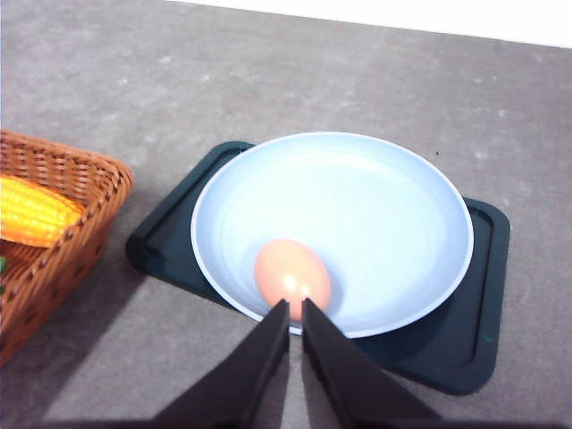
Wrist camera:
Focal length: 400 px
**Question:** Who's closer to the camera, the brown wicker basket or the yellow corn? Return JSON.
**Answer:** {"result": "brown wicker basket"}

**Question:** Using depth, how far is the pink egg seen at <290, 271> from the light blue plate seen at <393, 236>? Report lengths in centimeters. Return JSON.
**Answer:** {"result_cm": 10.2}

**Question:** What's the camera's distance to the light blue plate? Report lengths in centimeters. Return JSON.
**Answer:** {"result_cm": 30.5}

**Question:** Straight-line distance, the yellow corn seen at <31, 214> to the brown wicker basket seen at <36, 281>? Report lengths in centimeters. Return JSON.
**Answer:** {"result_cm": 7.9}

